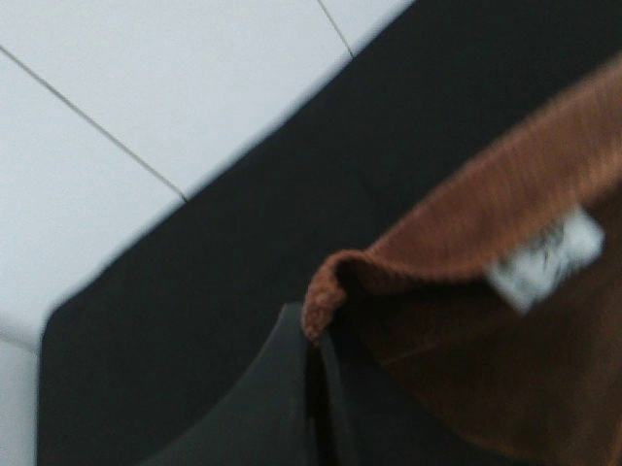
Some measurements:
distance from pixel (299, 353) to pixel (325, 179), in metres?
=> 0.555
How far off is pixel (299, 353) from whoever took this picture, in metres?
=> 0.091
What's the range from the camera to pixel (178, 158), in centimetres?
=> 81.6
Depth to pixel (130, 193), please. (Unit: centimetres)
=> 82.4
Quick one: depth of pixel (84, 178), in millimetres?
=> 782
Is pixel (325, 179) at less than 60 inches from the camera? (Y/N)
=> Y
